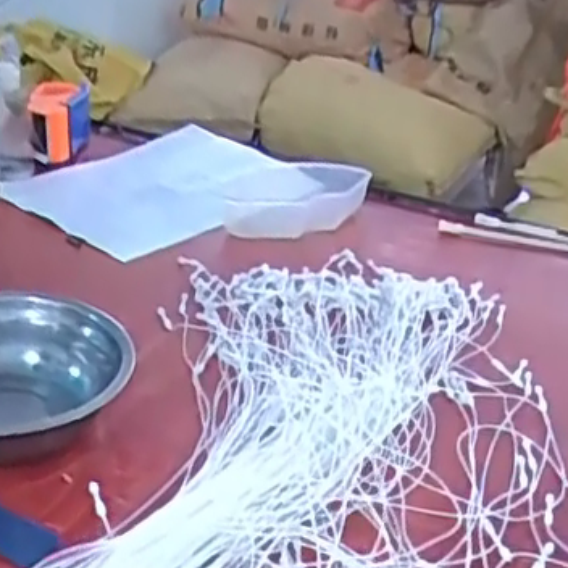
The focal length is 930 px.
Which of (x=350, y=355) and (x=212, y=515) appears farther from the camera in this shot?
(x=350, y=355)

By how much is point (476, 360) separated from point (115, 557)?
34.0 centimetres

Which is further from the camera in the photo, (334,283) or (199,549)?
(334,283)

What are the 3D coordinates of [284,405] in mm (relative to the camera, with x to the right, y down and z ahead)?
(0, 80, 607)

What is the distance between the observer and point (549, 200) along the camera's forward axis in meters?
2.576

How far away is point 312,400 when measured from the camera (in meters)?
0.614

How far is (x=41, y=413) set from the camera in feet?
2.056

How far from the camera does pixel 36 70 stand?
2790 mm

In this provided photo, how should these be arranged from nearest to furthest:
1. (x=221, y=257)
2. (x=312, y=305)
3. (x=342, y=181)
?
(x=312, y=305), (x=221, y=257), (x=342, y=181)

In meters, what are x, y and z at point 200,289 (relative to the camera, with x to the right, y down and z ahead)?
(-0.070, 0.005, 0.778)

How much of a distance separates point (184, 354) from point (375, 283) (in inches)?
7.89

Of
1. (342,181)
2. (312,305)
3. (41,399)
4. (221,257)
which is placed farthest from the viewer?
(342,181)

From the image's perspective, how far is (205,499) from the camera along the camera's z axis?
52.1cm

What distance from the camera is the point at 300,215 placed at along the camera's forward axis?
89.7 cm

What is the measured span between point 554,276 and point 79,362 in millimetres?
472

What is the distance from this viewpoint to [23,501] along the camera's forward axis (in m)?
0.534

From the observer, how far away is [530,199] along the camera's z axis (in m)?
2.665

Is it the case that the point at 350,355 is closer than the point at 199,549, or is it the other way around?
the point at 199,549

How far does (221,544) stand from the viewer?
1.611 ft

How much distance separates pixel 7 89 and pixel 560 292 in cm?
66.1

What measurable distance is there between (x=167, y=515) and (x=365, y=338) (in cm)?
25.8

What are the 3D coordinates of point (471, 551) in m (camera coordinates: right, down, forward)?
(0.106, 0.151, 0.524)

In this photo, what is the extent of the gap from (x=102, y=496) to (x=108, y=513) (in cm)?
1.3
